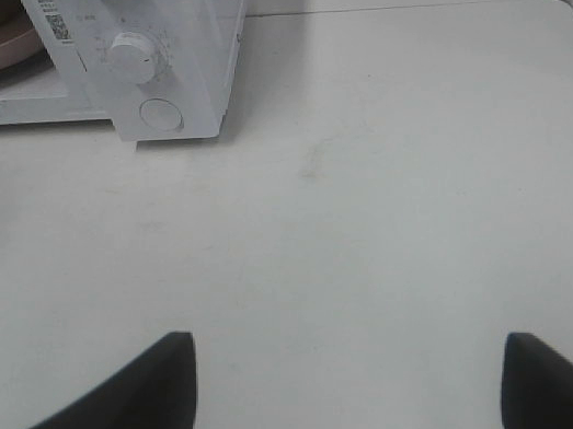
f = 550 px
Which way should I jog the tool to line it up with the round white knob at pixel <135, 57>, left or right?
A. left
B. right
A
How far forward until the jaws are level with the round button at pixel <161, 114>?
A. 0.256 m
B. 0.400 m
B
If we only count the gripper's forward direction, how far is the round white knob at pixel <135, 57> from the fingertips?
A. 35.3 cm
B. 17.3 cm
A
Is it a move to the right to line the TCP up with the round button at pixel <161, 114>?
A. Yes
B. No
B
